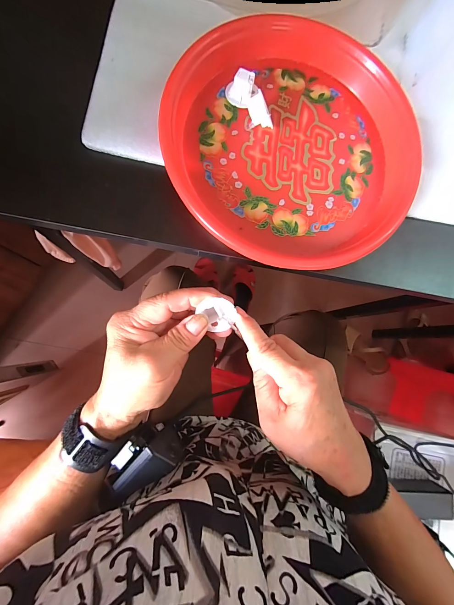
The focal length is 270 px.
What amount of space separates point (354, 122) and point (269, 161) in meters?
0.11

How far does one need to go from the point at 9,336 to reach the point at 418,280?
105.1 cm

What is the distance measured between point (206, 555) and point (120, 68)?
393mm

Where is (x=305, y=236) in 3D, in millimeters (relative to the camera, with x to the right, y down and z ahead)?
(75, -63, 262)

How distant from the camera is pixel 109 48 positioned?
26.0 centimetres

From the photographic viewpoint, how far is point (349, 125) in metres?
0.28

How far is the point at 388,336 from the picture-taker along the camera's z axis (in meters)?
1.06

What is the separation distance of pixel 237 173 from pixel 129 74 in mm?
139

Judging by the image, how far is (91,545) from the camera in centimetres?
16.8

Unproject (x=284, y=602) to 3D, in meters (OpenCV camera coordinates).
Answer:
(0.032, 0.167, 0.152)

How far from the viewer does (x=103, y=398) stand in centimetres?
21.0

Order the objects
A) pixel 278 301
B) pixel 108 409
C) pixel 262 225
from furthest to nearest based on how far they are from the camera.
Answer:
pixel 278 301 > pixel 262 225 > pixel 108 409

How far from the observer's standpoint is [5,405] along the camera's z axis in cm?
83.7

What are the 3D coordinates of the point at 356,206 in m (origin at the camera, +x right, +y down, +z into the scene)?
(0.128, -0.096, 0.272)

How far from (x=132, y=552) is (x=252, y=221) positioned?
254mm

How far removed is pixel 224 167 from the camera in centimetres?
25.7

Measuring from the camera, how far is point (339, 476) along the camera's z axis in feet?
0.63

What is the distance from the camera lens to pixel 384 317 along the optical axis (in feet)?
3.62

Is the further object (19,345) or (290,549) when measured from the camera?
(19,345)

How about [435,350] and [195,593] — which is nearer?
[195,593]

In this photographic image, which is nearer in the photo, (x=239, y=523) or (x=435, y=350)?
(x=239, y=523)

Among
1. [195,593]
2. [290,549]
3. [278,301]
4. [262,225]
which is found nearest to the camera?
[195,593]

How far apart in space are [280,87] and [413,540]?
42.1 centimetres
